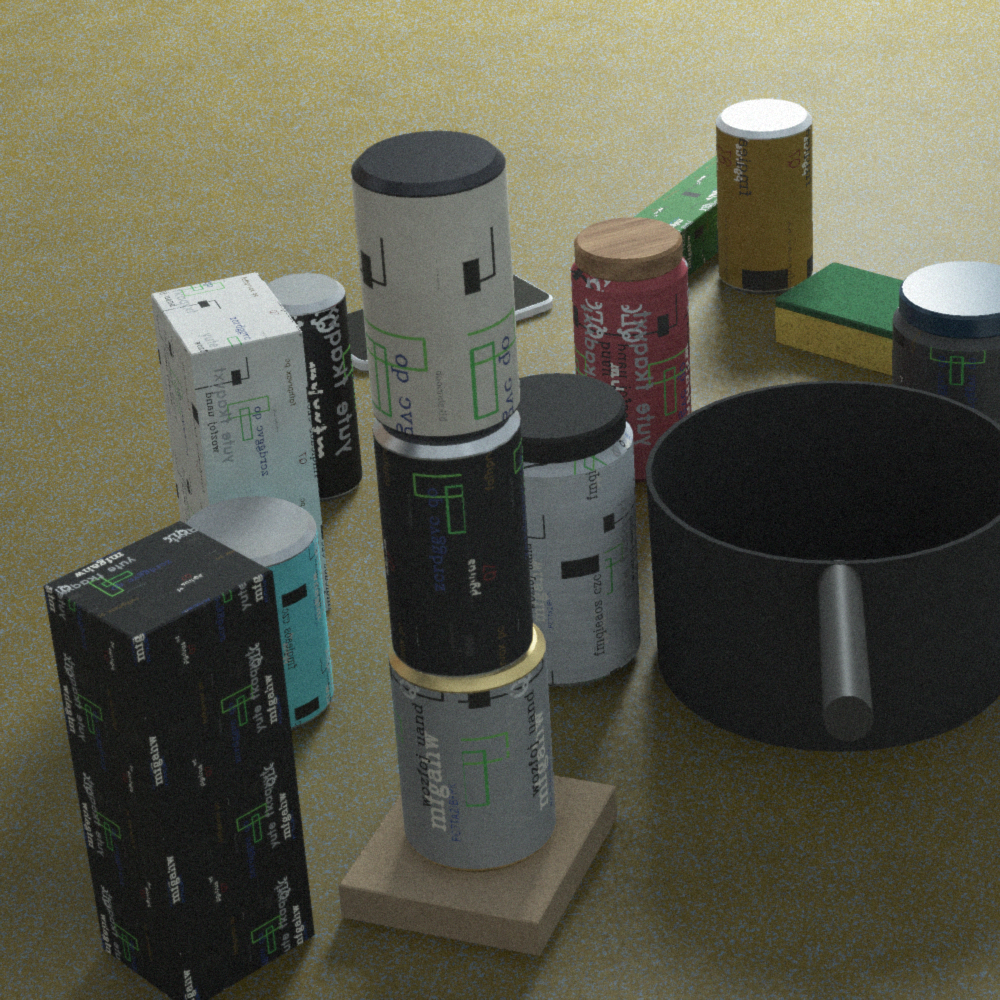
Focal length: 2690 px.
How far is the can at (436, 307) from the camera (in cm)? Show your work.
Physical size ≈ 13.4 cm
Opposite edges: (426, 131), (445, 441)
Apparent size = √((445 − 426)² + (441 − 131)²) = 311 px
Depth = focal length × physical size ÷ apparent size = 2690 × 13.4 ÷ 311 = 115.9 cm
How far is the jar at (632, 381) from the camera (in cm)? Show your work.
Physical size ≈ 16.1 cm
Opposite edges: (627, 217), (636, 482)
Apparent size = √((636 − 627)² + (482 − 217)²) = 265 px
Depth = focal length × physical size ÷ apparent size = 2690 × 16.1 ÷ 265 = 163.4 cm
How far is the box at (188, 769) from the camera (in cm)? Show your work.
Physical size ≈ 21.6 cm
Opposite edges: (150, 535), (225, 988)
Apparent size = √((225 − 150)² + (988 − 535)²) = 459 px
Depth = focal length × physical size ÷ apparent size = 2690 × 21.6 ÷ 459 = 126.6 cm
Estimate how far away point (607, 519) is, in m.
1.410
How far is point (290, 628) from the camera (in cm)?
140.3
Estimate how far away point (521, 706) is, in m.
1.245
